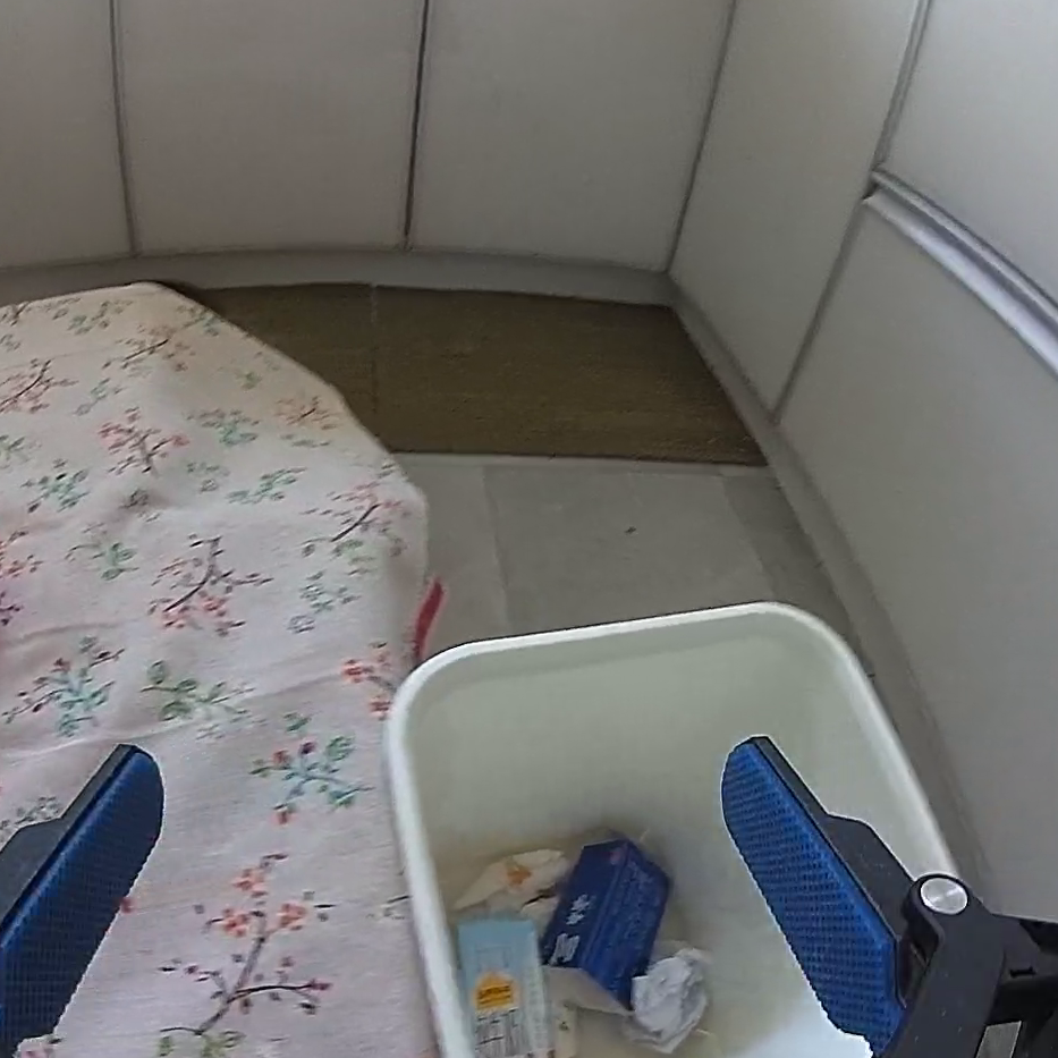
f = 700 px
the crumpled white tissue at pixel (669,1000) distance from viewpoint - 356 millimeters
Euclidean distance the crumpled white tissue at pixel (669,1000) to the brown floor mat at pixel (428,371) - 736 millimeters
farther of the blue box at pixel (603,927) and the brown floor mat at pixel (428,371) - the brown floor mat
